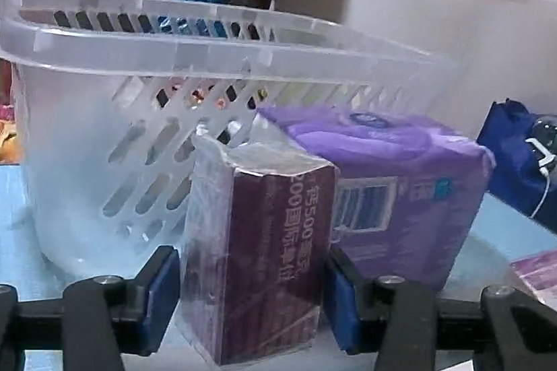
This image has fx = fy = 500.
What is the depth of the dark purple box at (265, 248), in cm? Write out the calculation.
Real span ≈ 4.1 cm
Endpoints: (183, 236), (325, 258)
Span in pixels = √((325 − 183)² + (258 − 236)²) = 144 px
Distance from the camera = focal length × real span / span in pixels = 500 × 4.1 / 144 = 14.2 cm
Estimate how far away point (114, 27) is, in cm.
35.8
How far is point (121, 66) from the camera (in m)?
0.191
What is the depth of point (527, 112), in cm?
84.0
